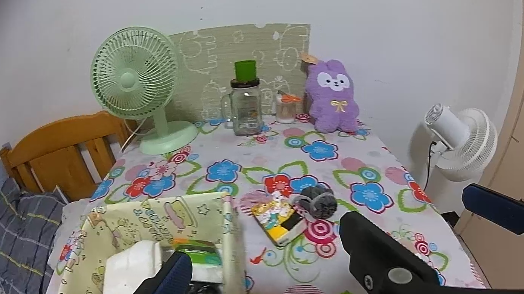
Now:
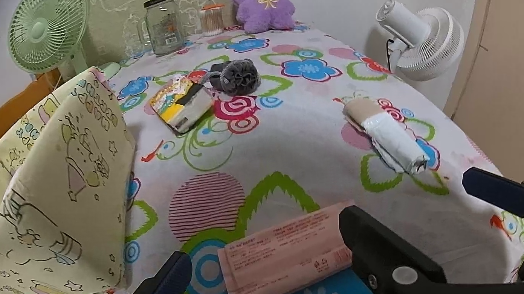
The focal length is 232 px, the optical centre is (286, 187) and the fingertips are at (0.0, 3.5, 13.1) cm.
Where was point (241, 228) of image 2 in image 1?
out of view
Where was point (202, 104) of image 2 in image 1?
[300, 229]
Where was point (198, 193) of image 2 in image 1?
out of view
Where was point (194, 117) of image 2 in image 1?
[292, 238]
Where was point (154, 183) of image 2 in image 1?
[265, 284]
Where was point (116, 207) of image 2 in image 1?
out of view
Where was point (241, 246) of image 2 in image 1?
out of view
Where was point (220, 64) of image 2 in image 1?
[308, 188]
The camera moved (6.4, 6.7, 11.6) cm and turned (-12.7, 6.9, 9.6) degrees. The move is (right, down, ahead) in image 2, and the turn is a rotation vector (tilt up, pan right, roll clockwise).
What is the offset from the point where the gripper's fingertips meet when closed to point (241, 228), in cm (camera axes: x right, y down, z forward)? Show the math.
Same point in image 1: out of view, so can't triangulate
Depth ≈ 14.3 cm
Right of the camera = (x − centre x) × depth ÷ focal length = (241 − 286) × 14.3 ÷ 232 = -2.8 cm
Down from the camera = (y − centre y) × depth ÷ focal length = (228 − 187) × 14.3 ÷ 232 = 2.5 cm
Offset = (right, down, depth) − fingertips = (-2.8, 2.5, 14.3) − (0.0, 3.5, 13.1) = (-2.8, -1.0, 1.2) cm
Between the fingers? maybe
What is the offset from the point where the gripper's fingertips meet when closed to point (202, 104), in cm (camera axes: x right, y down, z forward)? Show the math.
Same point in image 1: (300, 229)
Lens distortion: too large to triangulate
Depth ≈ 20.4 cm
Right of the camera ≈ -8.1 cm
Down from the camera ≈ -8.0 cm
Offset = (right, down, depth) − fingertips = (-8.1, -8.0, 20.4) − (0.0, 3.5, 13.1) = (-8.1, -11.5, 7.3) cm
Between the fingers? no
